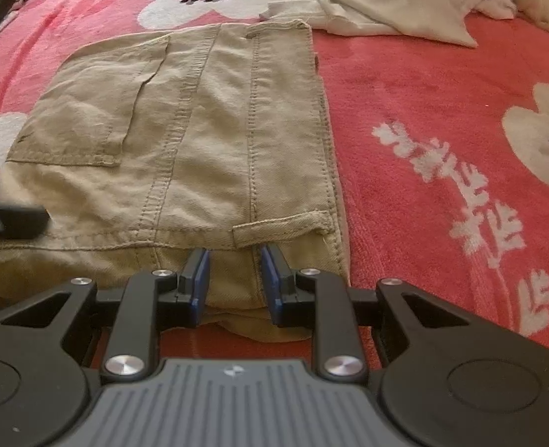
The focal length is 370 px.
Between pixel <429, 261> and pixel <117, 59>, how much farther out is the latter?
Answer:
Looks like 2.1 inches.
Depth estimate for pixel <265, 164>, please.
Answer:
About 6.8 inches.
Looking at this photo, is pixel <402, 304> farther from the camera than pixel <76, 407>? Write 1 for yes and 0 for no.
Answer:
1
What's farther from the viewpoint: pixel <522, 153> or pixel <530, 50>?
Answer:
Pixel <530, 50> is farther.
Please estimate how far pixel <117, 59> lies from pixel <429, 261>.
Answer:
Estimated: 10.2 inches.
